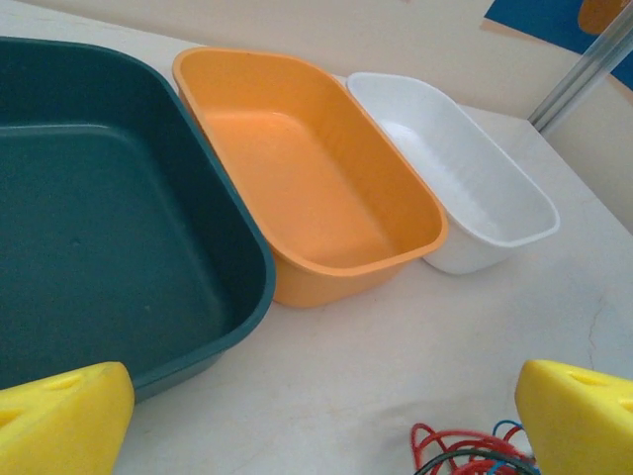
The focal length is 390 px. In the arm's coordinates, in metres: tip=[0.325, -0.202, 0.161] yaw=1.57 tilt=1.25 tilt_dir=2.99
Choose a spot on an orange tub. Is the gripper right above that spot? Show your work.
Orange tub: pixel (297, 178)
Where the gripper would land: below the image
Offset right in the image ~ 0.032 m
Offset up in the image ~ 0.253 m
Image right, in the arm's axes = (cos(yaw), sin(yaw)) = (cos(1.57), sin(1.57)) = (0.001, 1.000)
Image up, in the arm's axes = (-sin(yaw), cos(yaw)) = (-1.000, 0.001)
Move = offset right * image right + offset up * image up = 0.032 * (0.001, 1.000) + 0.253 * (-1.000, 0.001) = (-0.253, 0.032) m
New position = tip + move = (0.325, -0.202) + (-0.253, 0.032) = (0.072, -0.170) m
Distance to move = sqrt((-0.253)**2 + 0.032**2) = 0.255 m
Lined up (within 0.02 m)? 0.255 >= 0.02, so no
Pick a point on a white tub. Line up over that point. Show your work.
White tub: pixel (465, 188)
Where the gripper would land: below the image
Offset right in the image ~ 0.239 m
Offset up in the image ~ 0.322 m
Image right, in the arm's axes = (cos(yaw), sin(yaw)) = (cos(1.57), sin(1.57)) = (0.001, 1.000)
Image up, in the arm's axes = (-sin(yaw), cos(yaw)) = (-1.000, 0.001)
Move = offset right * image right + offset up * image up = 0.239 * (0.001, 1.000) + 0.322 * (-1.000, 0.001) = (-0.322, 0.239) m
New position = tip + move = (0.325, -0.202) + (-0.322, 0.239) = (0.003, 0.037) m
Distance to move = sqrt((-0.322)**2 + 0.239**2) = 0.401 m
Lined up before moving (within 0.02 m)? 0.401 >= 0.02, so no
